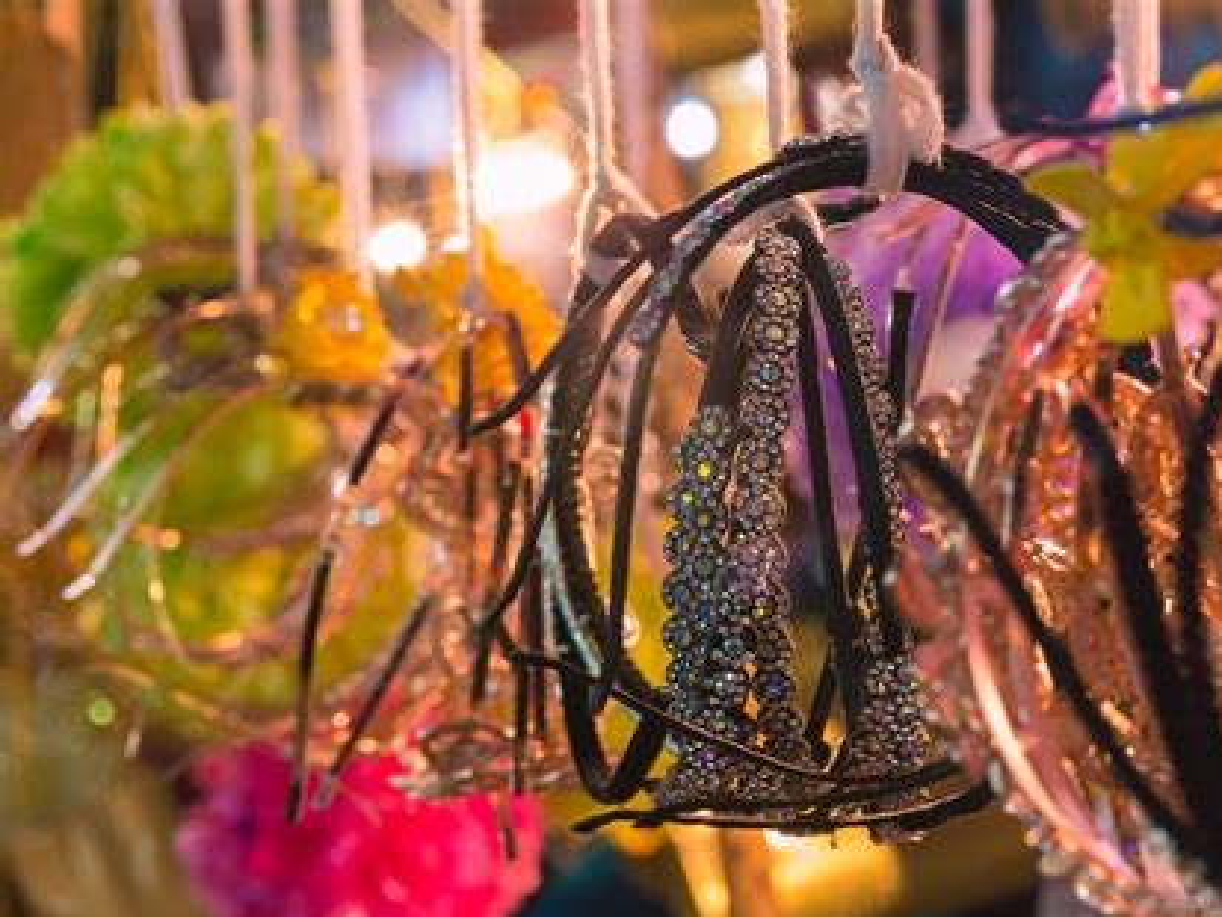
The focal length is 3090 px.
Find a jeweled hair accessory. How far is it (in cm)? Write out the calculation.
Location: (744, 522)
Edge pixels: (732, 823), (785, 149)
Apparent span = sqrt((785 - 732)^2 + (823 - 149)^2) = 676 px
Real span ≈ 14.2 cm
Depth = focal length * real span / apparent span = 3090 * 14.2 / 676 = 64.9 cm
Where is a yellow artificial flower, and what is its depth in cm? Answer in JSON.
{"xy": [1173, 181], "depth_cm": 58.8}
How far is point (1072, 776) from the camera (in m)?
0.605
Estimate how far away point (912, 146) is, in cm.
65.1
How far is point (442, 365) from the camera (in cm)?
85.4
